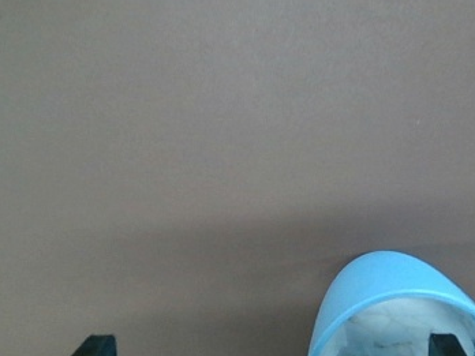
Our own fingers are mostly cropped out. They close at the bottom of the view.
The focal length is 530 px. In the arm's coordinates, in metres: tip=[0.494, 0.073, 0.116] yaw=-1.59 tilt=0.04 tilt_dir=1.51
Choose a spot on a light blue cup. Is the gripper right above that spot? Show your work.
Light blue cup: pixel (391, 276)
Going straight down, the gripper lands at: (298, 241)
Error right in the image ≈ 0.043 m
Error up in the image ≈ 0.002 m
Image right, in the arm's axes = (cos(yaw), sin(yaw)) = (cos(-1.59), sin(-1.59)) = (-0.019, -1.000)
Image up, in the arm's axes = (-sin(yaw), cos(yaw)) = (1.000, -0.019)
Move = error right * image right + error up * image up = 0.043 * (-0.019, -1.000) + 0.002 * (1.000, -0.019) = (0.001, -0.043) m
New position = tip + move = (0.494, 0.073) + (0.001, -0.043) = (0.495, 0.030) m
Distance to move = sqrt(0.001^2 + (-0.043)^2) = 0.043 m
Lined up (within 0.02 m)? 0.043 >= 0.02, so no
